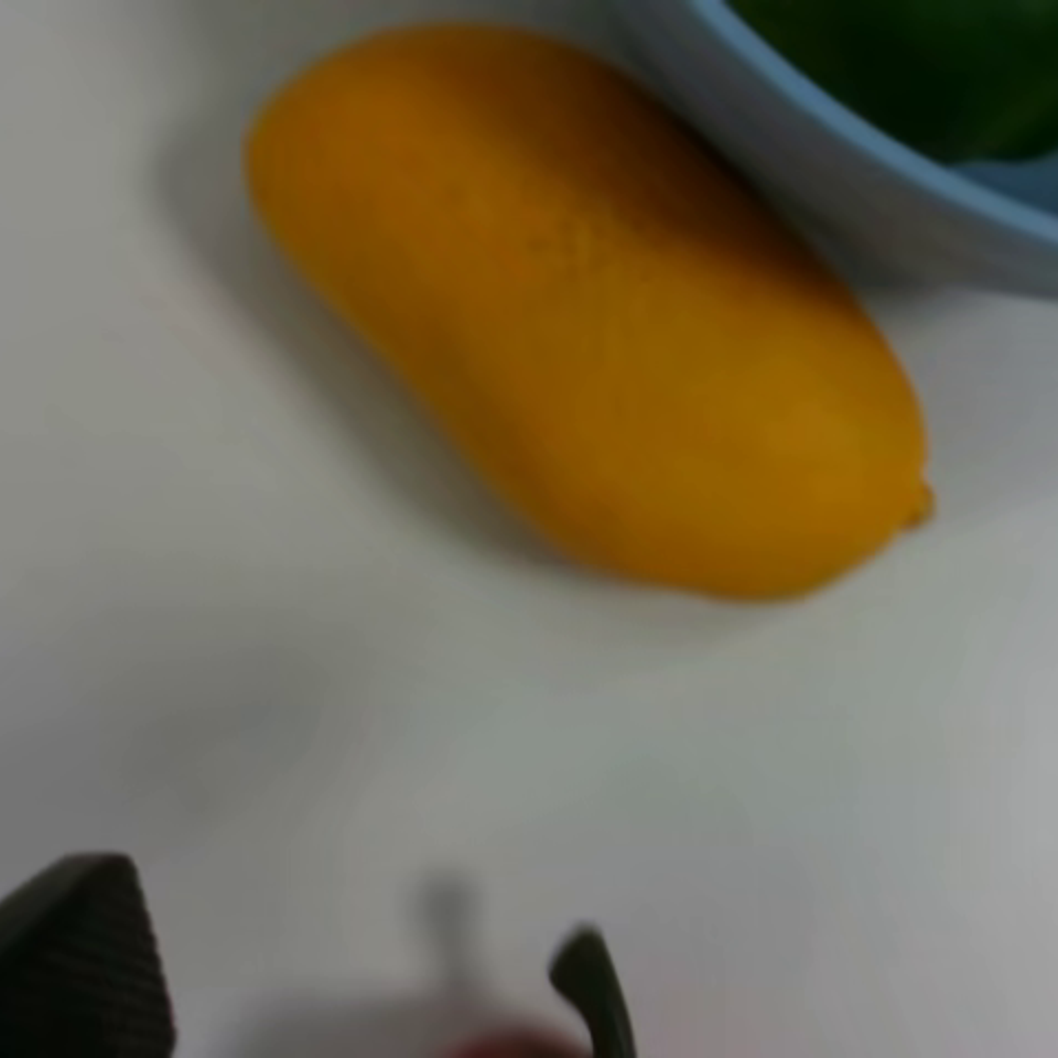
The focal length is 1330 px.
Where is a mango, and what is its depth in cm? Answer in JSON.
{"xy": [587, 307], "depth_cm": 17.8}
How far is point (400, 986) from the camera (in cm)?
19.4
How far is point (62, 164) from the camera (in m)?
0.203
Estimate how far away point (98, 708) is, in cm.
19.1
